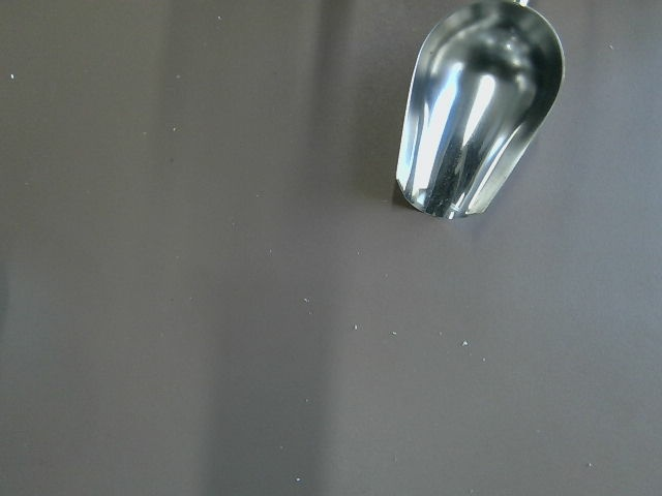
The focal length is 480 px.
Operator: In the actual world, the surface at (475, 199) is how far from the surface at (173, 368), in millimetres? Roughly is fine.
Robot: 260 millimetres.
Operator: How far is the surface at (114, 241) from where the picture was taken, in millimetres? Roughly is fine.
Robot: 378 millimetres.
Operator: Say the depth of the surface at (119, 295). Answer in millimetres. Roughly is fine.
Robot: 375 millimetres.
Operator: Tell me how far into the scene the surface at (475, 199) sits, measured from the camera. Answer in millimetres. Roughly is fine.
Robot: 342 millimetres.
Operator: From this vantage point, how far off is the surface at (173, 368), in millimetres? Roughly is fine.
Robot: 369 millimetres.
Operator: How far back from the lens is the surface at (385, 438), in millimetres? Roughly is fine.
Robot: 355 millimetres.
